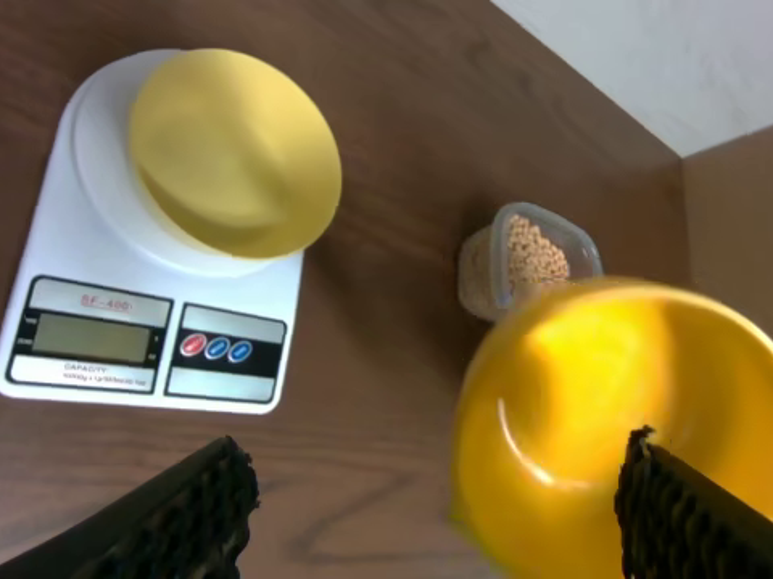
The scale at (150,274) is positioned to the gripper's left.
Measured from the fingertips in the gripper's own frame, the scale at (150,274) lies 0.167 m left, 0.051 m down and 0.201 m forward.
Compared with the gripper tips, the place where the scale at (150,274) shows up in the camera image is higher.
